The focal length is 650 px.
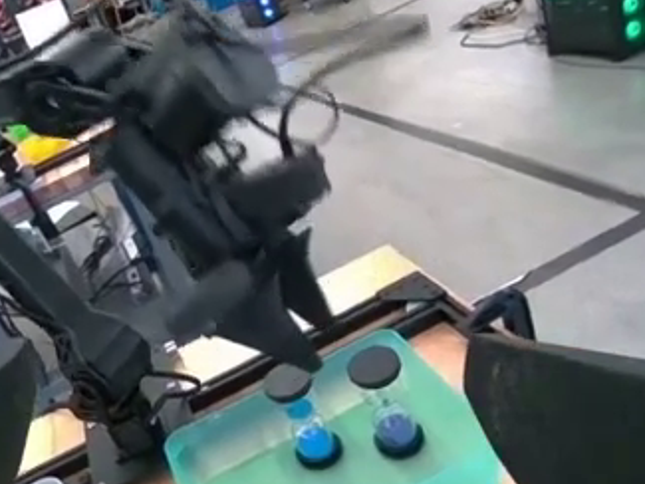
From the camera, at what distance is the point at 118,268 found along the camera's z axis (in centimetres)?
262.7

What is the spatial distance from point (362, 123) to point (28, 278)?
322.7 centimetres

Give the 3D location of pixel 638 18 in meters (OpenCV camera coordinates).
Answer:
(1.427, -1.033, 3.321)

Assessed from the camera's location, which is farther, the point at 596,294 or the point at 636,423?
the point at 596,294

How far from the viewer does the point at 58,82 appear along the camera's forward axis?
406 mm

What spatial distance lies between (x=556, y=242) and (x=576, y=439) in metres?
2.296

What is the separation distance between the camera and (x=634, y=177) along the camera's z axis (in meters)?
2.477

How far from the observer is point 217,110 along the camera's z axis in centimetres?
37.8

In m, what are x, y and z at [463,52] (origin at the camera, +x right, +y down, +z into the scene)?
(0.819, -1.144, 4.134)

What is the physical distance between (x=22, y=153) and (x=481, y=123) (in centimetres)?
215.3

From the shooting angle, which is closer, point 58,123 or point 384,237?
point 58,123

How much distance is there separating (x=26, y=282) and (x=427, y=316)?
432 mm

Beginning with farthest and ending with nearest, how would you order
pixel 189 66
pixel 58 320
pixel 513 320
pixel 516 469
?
pixel 513 320 → pixel 58 320 → pixel 189 66 → pixel 516 469

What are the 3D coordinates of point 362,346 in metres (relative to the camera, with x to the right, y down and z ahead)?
(0.035, 0.101, 0.641)

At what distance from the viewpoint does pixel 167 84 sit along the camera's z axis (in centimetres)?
38.1

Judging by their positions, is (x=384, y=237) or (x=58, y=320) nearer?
(x=58, y=320)

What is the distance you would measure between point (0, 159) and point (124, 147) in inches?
60.74

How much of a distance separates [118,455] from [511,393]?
0.657 meters

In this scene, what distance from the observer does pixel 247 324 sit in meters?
0.420

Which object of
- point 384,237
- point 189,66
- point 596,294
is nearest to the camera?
point 189,66

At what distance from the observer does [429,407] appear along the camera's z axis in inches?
24.90

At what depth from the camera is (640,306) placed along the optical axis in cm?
192.3

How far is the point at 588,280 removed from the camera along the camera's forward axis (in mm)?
2075
